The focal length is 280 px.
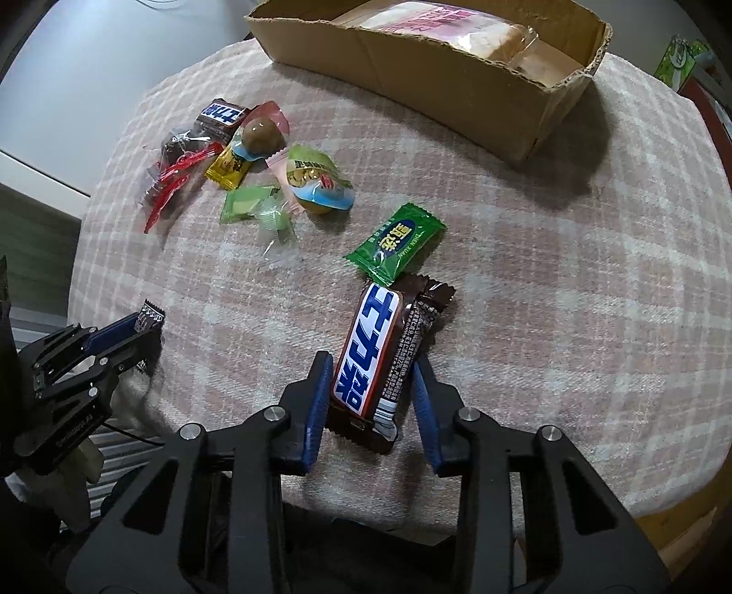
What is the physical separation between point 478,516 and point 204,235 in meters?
0.201

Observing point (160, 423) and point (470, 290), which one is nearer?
point (470, 290)

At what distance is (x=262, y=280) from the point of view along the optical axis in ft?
0.487

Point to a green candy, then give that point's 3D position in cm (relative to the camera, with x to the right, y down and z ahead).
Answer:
(396, 243), at (1.3, -2.0, 12.4)

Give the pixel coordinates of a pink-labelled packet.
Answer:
(438, 23)

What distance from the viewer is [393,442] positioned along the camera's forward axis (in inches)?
4.40

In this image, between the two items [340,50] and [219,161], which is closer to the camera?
[340,50]

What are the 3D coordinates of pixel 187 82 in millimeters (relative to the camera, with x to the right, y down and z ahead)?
(-233, -268, 232)

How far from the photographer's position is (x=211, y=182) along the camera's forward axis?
17.8 centimetres

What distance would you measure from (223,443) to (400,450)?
0.083 metres

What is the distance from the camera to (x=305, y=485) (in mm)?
121

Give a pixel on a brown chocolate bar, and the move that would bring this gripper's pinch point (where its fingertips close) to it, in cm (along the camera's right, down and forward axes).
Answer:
(379,352), offset (0.3, -1.2, -2.1)

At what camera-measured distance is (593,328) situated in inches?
4.15

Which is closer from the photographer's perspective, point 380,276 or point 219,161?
point 380,276

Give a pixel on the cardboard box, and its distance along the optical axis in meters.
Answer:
(411,60), 0.102 meters

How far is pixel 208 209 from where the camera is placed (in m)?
0.170

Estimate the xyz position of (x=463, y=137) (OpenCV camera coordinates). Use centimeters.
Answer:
(5.6, -8.8, 14.0)

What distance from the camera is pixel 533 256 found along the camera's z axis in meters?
0.120

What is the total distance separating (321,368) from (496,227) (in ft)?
0.342

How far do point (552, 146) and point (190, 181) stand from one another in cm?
26.2

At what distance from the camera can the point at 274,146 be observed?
16.1cm
